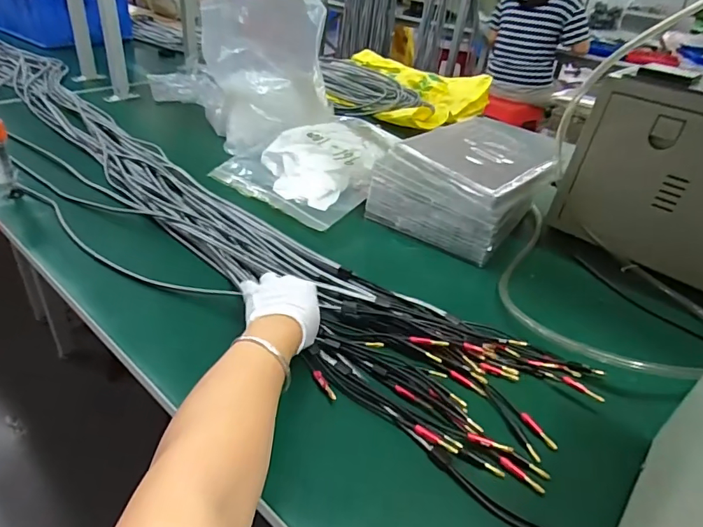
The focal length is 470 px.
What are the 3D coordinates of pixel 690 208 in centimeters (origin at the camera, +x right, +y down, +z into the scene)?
(49.1, -8.0, 71.4)

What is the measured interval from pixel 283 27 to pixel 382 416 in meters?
0.86

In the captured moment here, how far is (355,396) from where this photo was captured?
49.5 cm

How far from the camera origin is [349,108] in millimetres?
1292

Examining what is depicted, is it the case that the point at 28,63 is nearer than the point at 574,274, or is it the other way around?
the point at 574,274

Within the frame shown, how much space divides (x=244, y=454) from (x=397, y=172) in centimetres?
56.5

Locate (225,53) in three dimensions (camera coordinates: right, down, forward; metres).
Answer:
(-0.250, -0.415, 0.916)

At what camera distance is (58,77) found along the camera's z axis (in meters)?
1.23

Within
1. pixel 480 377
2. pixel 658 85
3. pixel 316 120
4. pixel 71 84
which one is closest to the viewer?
pixel 480 377

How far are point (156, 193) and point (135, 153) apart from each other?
17.1 cm

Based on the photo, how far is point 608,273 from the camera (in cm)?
78.5

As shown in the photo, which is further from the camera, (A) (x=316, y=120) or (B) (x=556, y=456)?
(A) (x=316, y=120)

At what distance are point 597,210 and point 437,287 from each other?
30.9cm

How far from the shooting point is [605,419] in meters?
0.51

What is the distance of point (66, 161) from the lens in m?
0.85

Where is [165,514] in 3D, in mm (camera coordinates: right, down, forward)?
(-93, 125, 230)

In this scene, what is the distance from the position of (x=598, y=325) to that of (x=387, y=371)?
399 mm

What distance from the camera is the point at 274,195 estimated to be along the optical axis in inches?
32.04

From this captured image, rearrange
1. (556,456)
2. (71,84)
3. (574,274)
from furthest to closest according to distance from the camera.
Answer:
(71,84) → (574,274) → (556,456)

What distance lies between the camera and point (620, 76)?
737mm

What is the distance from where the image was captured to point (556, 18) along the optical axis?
2.45 meters

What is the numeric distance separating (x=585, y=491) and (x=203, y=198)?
666mm

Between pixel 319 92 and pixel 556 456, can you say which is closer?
pixel 556 456
